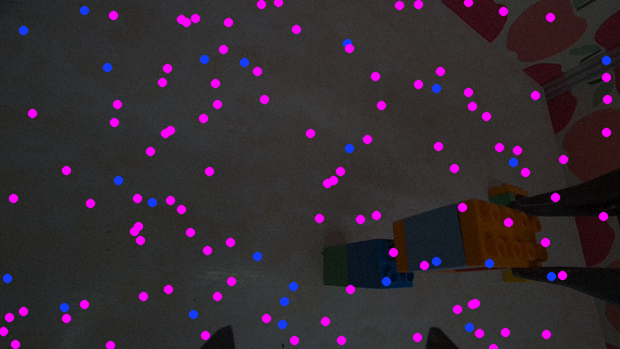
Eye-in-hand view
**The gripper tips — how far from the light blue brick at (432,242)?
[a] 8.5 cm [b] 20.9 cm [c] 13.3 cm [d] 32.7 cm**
a

